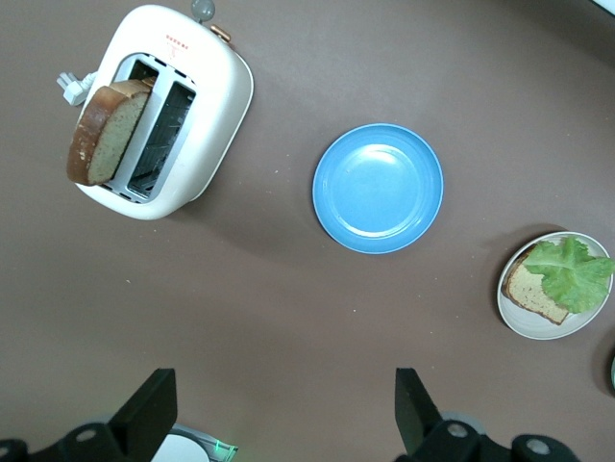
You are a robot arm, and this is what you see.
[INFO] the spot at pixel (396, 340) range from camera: 26.2 inches
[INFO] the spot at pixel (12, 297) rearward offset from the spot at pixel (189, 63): 9.3 inches
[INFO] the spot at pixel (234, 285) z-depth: 24.5 inches
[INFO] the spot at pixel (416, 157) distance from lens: 22.1 inches
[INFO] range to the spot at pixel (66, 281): 23.9 inches
